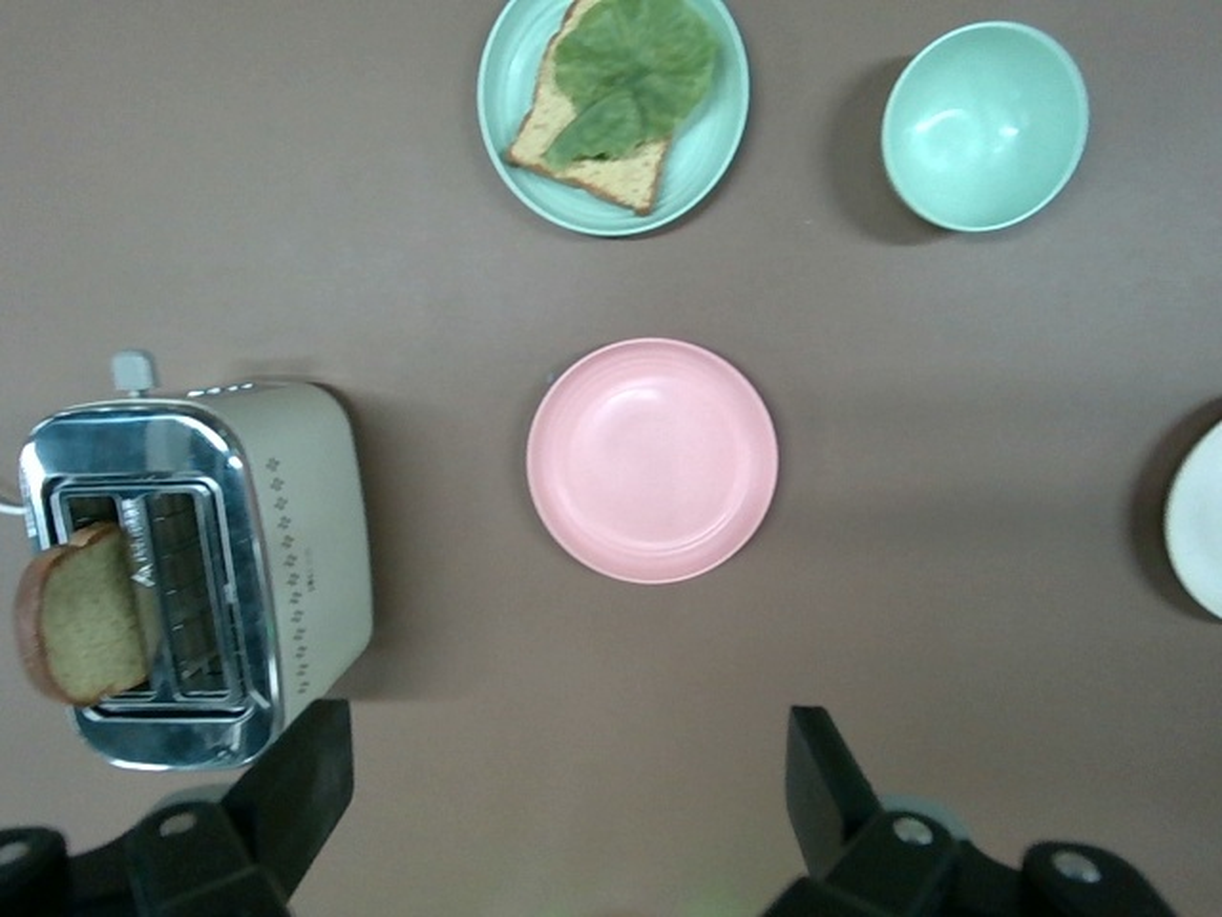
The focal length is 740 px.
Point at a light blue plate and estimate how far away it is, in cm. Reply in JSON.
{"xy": [707, 144], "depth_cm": 54.9}
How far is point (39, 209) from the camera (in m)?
0.60
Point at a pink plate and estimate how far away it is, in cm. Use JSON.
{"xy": [652, 449], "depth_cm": 60.7}
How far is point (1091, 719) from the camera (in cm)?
62.3
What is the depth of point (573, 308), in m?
0.59
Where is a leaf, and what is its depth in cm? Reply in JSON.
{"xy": [634, 65], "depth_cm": 52.4}
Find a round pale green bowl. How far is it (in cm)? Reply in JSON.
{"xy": [986, 115], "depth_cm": 53.4}
